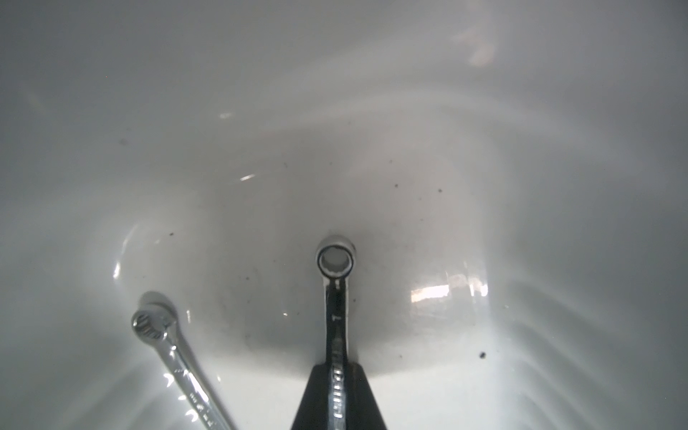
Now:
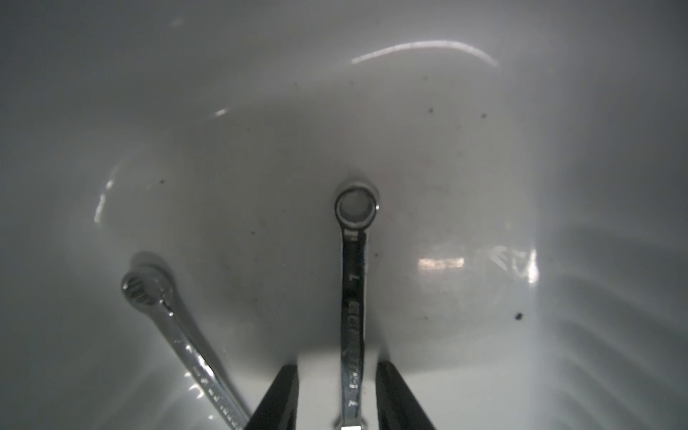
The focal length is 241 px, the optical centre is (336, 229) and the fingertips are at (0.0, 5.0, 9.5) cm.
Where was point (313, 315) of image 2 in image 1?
[300, 348]
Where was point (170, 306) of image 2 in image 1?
[173, 340]
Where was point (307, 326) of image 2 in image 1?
[295, 358]
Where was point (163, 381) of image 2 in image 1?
[161, 406]
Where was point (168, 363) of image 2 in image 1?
[167, 389]
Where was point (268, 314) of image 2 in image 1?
[260, 347]
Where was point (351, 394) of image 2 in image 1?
[337, 422]
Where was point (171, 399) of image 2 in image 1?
[167, 423]
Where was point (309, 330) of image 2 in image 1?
[296, 358]
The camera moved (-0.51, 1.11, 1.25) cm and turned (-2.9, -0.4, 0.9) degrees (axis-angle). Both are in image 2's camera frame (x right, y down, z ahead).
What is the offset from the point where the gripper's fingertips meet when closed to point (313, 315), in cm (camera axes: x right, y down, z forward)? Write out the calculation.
In image 1: (300, 348)
Lens distortion: small, but non-square pixels can throw off triangulation
Depth by eye ≈ 8.4 cm
Right of the camera ≈ -0.8 cm
Down from the camera ≈ 2.8 cm
From the fingertips = (right, down, depth) - fingertips = (-0.8, 2.8, 8.4) - (0.0, 5.0, 9.5) = (-0.8, -2.2, -1.1) cm
Between the fingers? no
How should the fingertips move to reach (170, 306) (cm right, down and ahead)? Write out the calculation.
In image 1: (173, 340)
Lens distortion: small, but non-square pixels can throw off triangulation
Depth by eye ≈ 8.4 cm
Right of the camera ≈ -5.8 cm
Down from the camera ≈ 2.5 cm
From the fingertips = (right, down, depth) - fingertips = (-5.8, 2.5, 8.4) - (0.0, 5.0, 9.5) = (-5.8, -2.5, -1.1) cm
Between the fingers? no
